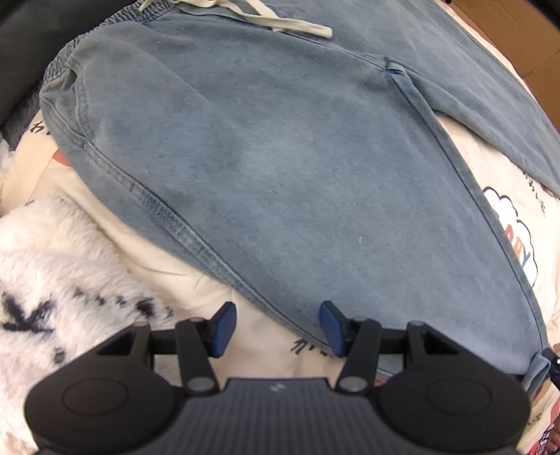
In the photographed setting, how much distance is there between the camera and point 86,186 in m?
0.160

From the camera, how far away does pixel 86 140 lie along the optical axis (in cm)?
15.1

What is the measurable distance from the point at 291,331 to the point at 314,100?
0.183 m

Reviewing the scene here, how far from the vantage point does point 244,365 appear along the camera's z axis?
0.574ft

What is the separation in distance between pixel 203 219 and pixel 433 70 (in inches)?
11.94

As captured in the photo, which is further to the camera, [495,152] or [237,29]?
[495,152]

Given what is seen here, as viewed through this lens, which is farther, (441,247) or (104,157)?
(441,247)

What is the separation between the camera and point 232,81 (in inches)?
7.04

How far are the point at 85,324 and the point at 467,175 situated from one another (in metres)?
0.324

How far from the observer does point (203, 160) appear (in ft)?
0.539

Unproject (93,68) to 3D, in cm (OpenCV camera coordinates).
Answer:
(-16.5, -16.1, 14.5)

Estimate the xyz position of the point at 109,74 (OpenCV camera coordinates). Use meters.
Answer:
(-0.145, -0.149, 0.148)

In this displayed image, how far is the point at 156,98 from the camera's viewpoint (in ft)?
0.509

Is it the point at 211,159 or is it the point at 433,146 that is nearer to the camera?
the point at 211,159

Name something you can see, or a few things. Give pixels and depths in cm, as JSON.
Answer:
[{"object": "jeans", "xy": [287, 168], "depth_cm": 18.3}, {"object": "cream quilt", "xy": [116, 224], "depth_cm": 16.3}]

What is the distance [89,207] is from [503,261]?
0.406 m

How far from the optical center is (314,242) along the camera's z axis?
18.2 centimetres

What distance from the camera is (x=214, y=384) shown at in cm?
6.1
